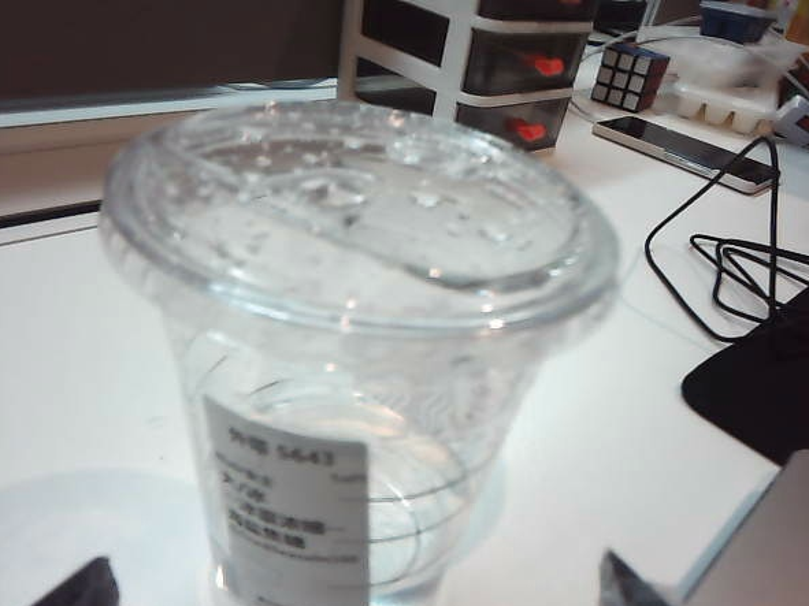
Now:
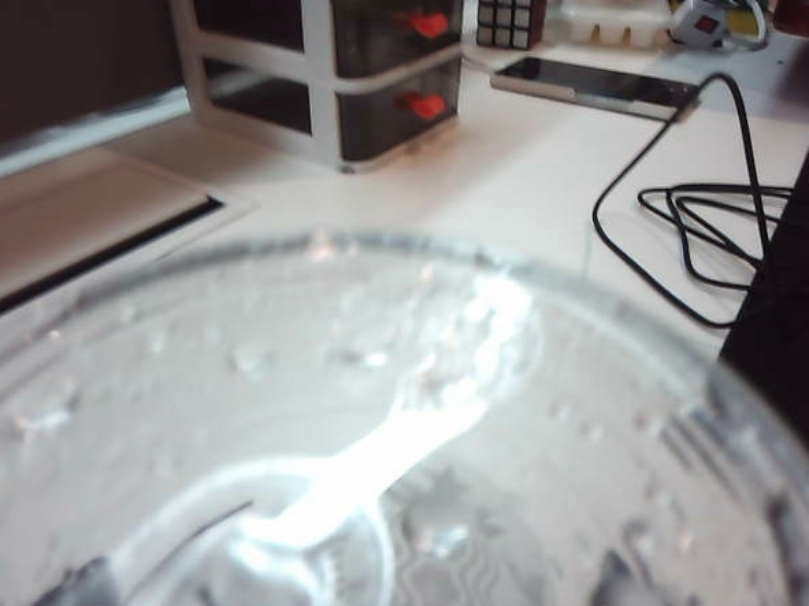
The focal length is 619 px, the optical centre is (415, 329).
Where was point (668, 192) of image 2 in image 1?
[720, 242]
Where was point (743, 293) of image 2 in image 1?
[755, 324]
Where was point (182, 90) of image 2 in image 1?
[334, 81]
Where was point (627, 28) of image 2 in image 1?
[732, 111]
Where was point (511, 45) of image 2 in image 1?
[621, 106]
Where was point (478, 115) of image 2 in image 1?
[572, 151]
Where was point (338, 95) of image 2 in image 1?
[459, 103]
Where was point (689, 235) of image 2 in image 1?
[724, 275]
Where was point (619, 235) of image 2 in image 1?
[664, 263]
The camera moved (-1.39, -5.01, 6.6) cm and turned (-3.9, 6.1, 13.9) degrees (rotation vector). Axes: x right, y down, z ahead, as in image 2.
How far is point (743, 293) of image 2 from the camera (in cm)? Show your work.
In image 1: (755, 324)
Lens distortion: small
Without the rotation = (755, 324) rotated by (3.9, -6.1, -13.9) degrees = (661, 213)
Disparity in x = 661 - 743 = -82 px
Pixels from centre = 661 - 415 = 246 px
Depth = (focal length * move right - pixels from centre * move ahead) / disparity = (619 * (-1.39) - 246 * 6.6) / (-82) = (-860.41 - 1623.6) / (-82) = -2484.01 / (-82) = 30.3 cm
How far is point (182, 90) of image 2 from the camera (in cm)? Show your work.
In image 1: (334, 81)
Lens distortion: small
Without the rotation = (334, 81) rotated by (3.9, -6.1, -13.9) degrees = (197, 61)
Disparity in y = 61 - 90 = -29 px
Pixels from centre = 61 - 329 = -268 px
Depth = (focal length * move down - pixels from centre * move ahead) / disparity = (619 * (-5.01) - (-268) * 6.6) / (-29) = (-3101.19 - (-1768.8)) / (-29) = -1332.39 / (-29) = 45.9 cm
